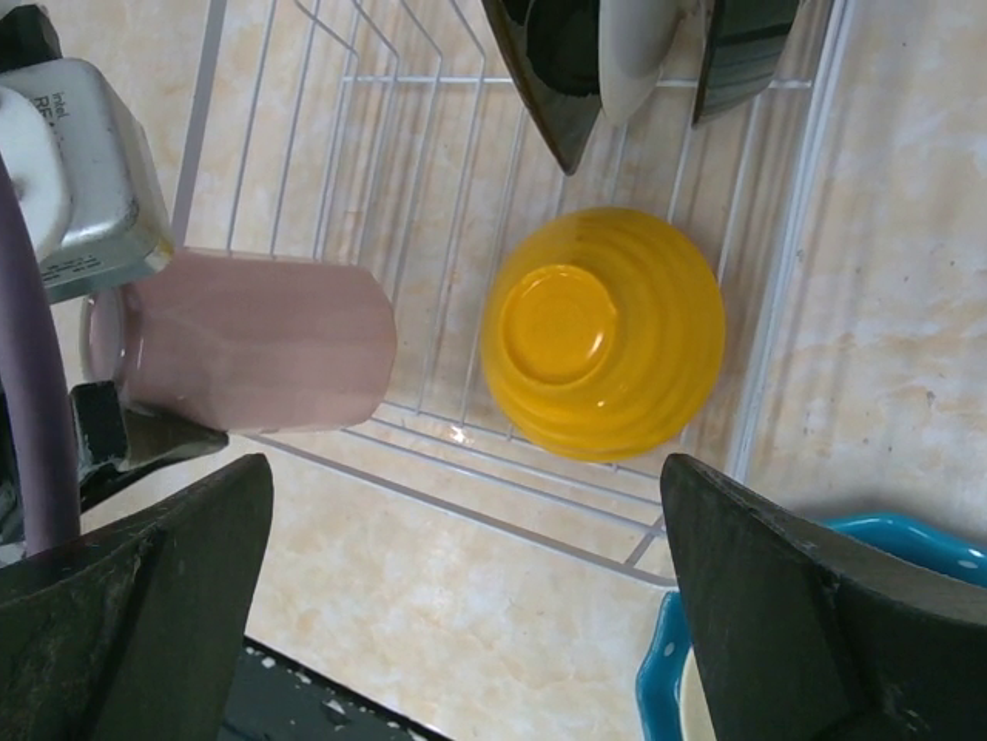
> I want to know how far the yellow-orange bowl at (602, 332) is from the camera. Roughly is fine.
0.28 m.
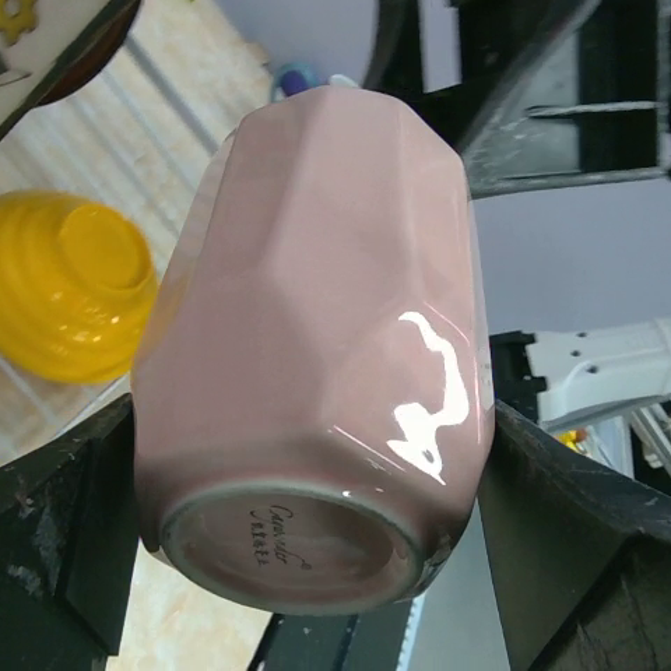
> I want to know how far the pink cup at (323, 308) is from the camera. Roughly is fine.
0.10 m.
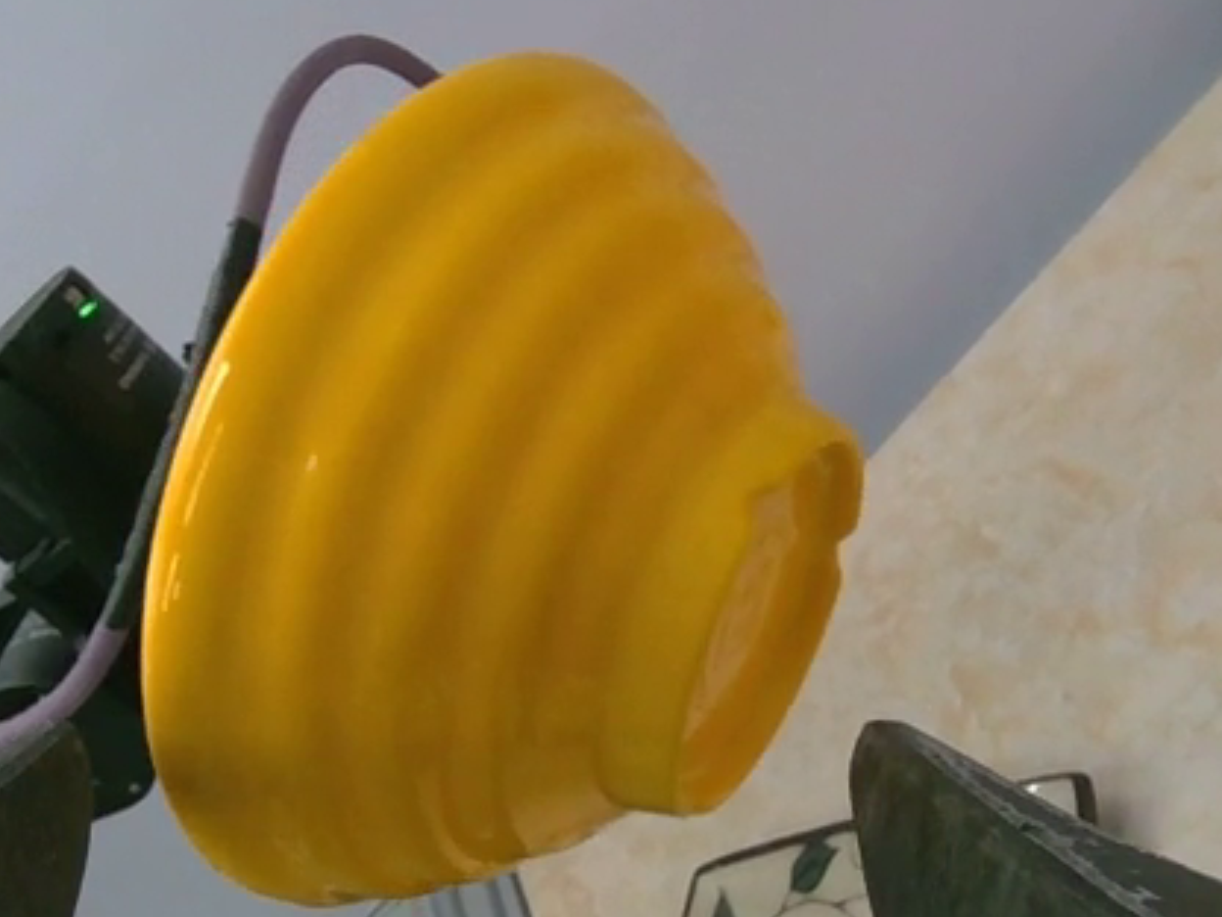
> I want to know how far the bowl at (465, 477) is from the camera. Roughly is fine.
0.13 m.
